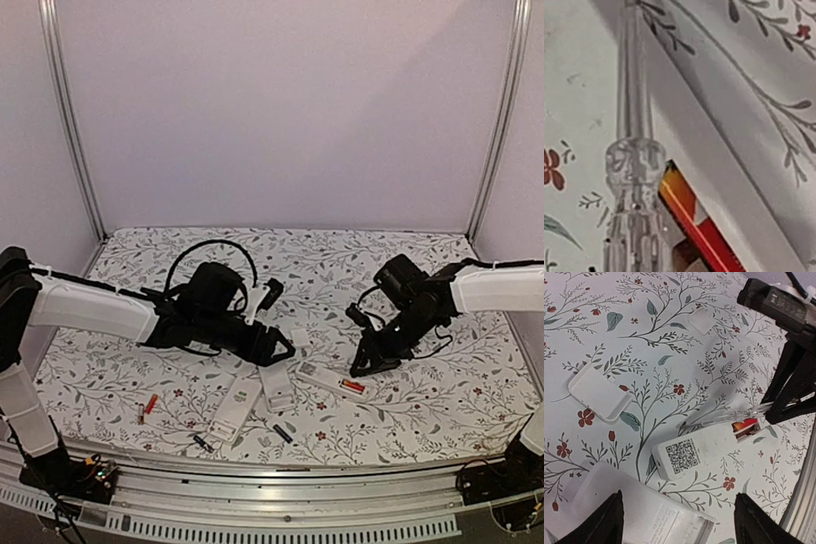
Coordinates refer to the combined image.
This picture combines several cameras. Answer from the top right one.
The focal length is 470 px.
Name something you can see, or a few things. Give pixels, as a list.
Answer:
- clear-handled screwdriver (633, 211)

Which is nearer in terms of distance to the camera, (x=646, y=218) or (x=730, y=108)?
(x=646, y=218)

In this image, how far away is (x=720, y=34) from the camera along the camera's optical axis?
12.6 cm

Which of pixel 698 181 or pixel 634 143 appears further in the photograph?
pixel 698 181

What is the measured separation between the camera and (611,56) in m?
0.118

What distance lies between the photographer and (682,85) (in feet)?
0.428

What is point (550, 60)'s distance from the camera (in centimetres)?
12.8

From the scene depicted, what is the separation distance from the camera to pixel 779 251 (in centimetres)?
13.1

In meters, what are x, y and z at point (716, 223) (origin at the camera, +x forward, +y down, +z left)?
(0.123, 0.023, -0.010)

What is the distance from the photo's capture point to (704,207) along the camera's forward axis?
0.123m

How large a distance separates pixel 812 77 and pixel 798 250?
5.4cm

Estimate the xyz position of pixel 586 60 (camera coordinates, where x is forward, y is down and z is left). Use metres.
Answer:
(0.122, -0.020, 0.025)

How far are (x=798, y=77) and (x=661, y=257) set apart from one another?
2.37 inches

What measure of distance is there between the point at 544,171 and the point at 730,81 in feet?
0.276

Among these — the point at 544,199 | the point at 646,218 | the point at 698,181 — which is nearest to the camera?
the point at 646,218

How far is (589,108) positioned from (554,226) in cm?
7.6

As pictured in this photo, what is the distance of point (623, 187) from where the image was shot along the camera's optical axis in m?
0.097

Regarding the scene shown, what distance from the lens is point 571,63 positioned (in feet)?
0.409
